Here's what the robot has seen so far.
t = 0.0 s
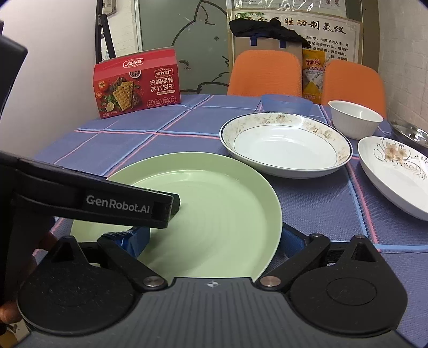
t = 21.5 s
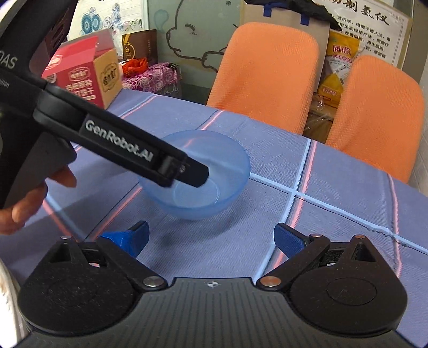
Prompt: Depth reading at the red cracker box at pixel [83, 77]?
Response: 27 centimetres.

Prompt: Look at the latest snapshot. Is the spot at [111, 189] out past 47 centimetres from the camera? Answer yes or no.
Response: No.

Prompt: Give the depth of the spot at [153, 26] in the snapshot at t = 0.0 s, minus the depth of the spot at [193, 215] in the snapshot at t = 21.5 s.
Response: 113 centimetres.

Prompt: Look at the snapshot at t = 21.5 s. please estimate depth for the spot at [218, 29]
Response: 104 centimetres.

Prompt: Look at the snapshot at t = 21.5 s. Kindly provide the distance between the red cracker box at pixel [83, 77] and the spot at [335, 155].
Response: 44 centimetres.

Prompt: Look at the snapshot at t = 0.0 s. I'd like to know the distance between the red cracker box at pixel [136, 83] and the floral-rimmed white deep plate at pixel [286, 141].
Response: 39 centimetres.

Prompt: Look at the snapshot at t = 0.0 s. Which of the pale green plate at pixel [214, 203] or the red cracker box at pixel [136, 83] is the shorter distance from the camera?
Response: The pale green plate.

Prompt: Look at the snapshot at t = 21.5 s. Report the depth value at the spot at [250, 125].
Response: 29 centimetres.

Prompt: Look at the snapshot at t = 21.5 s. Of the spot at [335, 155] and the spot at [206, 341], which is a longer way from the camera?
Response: The spot at [335, 155].

